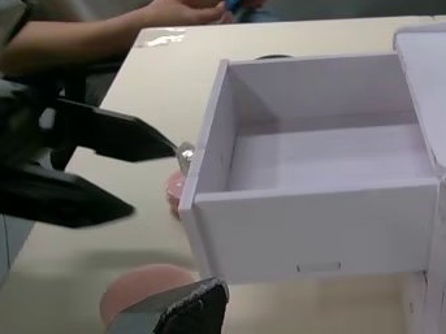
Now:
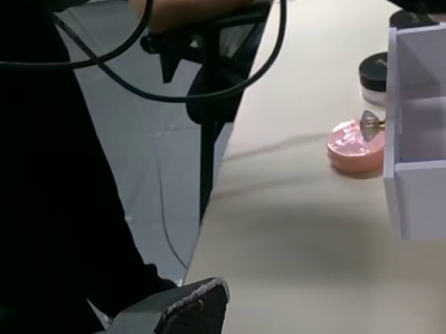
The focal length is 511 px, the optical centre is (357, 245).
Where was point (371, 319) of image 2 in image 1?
out of view
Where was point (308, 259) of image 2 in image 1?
hidden
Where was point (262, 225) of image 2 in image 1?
[79, 278]
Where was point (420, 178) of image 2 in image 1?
[225, 212]
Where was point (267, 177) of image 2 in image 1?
hidden
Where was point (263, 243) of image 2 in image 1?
[77, 299]
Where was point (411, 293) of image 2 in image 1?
out of view
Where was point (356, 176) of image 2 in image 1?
hidden
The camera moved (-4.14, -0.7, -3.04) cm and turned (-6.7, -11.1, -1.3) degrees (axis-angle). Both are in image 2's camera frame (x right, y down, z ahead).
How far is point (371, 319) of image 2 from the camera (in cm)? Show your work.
Same point in image 1: out of view, so can't triangulate
Depth ≈ 31.4 cm
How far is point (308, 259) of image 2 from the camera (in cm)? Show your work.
Same point in image 1: hidden, so can't triangulate
Depth ≈ 35.4 cm
